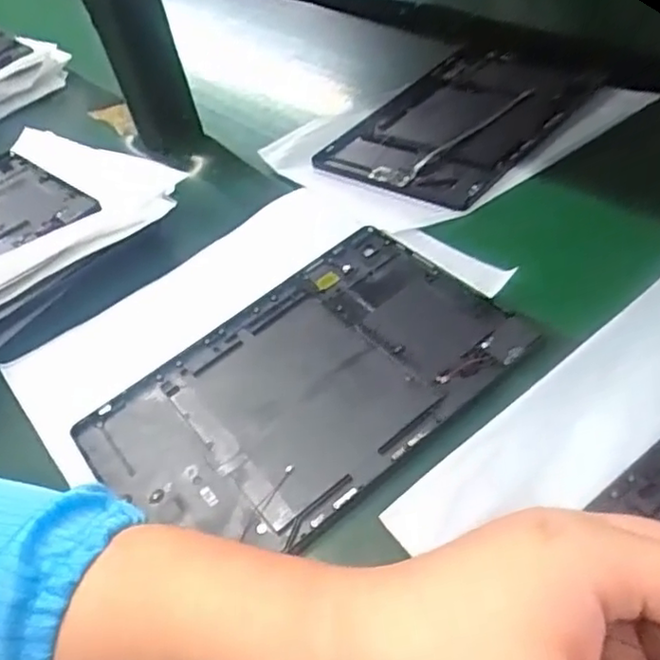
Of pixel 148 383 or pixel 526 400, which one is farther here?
pixel 148 383

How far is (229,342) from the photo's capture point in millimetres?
418

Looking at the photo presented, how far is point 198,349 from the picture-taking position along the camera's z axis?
417mm

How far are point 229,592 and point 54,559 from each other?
73 mm

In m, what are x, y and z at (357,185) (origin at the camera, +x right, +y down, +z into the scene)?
(0.022, -0.118, 0.539)

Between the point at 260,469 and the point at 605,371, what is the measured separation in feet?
0.614

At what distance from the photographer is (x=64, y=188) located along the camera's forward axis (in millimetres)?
525

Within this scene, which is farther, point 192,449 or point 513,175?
point 513,175

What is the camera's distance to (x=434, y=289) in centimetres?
41.3

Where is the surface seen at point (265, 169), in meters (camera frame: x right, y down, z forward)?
(-0.056, -0.141, 0.578)

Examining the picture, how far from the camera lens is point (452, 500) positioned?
1.003ft

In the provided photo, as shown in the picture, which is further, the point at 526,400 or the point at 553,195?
the point at 553,195

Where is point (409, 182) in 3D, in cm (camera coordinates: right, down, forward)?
(6.3, -11.7, 52.5)

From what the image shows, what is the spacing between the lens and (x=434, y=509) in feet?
0.993

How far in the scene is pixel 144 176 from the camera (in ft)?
1.697

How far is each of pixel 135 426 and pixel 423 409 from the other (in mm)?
169

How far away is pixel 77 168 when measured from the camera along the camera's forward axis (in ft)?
1.800

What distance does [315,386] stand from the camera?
0.380 meters

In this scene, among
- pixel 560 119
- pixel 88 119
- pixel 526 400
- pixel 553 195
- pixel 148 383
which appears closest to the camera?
pixel 526 400

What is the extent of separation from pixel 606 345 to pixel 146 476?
0.258 m

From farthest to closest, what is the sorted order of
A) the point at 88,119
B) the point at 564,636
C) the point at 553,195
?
1. the point at 88,119
2. the point at 553,195
3. the point at 564,636

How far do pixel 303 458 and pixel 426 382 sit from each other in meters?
0.080

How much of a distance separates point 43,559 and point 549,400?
0.787 ft
